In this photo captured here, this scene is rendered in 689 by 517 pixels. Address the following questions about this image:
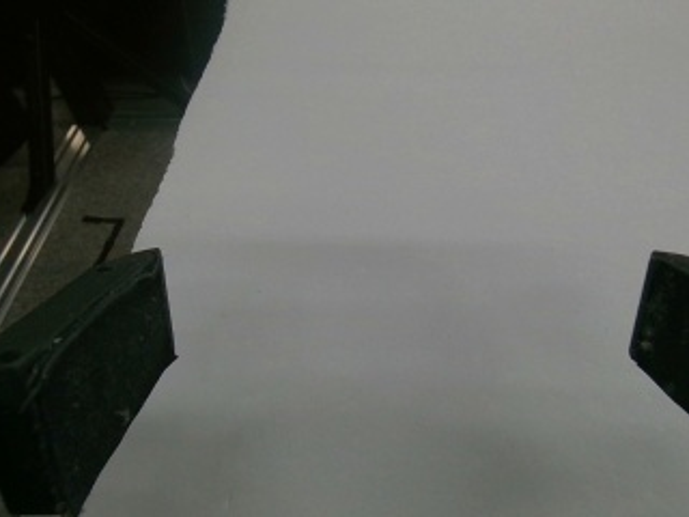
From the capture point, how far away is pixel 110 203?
4.000ft

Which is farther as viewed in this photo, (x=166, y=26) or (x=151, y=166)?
(x=151, y=166)

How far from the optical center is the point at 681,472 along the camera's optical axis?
0.394ft

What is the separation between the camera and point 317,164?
7.83 inches

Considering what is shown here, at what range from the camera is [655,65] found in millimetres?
241

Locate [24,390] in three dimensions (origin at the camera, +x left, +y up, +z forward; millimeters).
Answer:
(39, -16, 57)

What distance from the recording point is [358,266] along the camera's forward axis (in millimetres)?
165

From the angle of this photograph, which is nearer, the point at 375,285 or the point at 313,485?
the point at 313,485

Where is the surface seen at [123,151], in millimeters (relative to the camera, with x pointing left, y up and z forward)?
(632, 306, 1347)

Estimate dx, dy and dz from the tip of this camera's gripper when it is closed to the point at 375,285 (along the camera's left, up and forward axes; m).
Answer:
(0.001, -0.007, 0.048)

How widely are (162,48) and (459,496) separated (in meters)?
1.344

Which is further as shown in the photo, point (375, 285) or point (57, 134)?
point (57, 134)

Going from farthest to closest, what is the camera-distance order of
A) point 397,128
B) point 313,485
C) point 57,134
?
point 57,134, point 397,128, point 313,485

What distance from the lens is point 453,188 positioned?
0.615 ft

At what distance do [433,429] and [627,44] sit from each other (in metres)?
0.248

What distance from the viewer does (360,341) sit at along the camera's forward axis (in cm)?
14.7

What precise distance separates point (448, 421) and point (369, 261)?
61 mm

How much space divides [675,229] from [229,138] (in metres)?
0.185

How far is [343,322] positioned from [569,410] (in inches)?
2.80

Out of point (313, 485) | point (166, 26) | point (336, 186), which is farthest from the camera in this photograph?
point (166, 26)

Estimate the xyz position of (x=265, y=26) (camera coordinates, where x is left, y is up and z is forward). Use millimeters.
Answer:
(46, 137, 275)

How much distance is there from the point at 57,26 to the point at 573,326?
1320mm

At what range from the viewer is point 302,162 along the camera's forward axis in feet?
0.655

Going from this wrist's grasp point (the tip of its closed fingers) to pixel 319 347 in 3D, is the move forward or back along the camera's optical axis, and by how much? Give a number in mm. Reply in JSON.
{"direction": "forward", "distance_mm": 34}

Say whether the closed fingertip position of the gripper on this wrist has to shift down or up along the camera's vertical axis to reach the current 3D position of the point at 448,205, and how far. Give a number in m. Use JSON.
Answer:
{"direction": "up", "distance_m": 0.023}

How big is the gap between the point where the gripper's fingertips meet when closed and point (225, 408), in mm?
66

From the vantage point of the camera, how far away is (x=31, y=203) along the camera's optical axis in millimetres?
1227
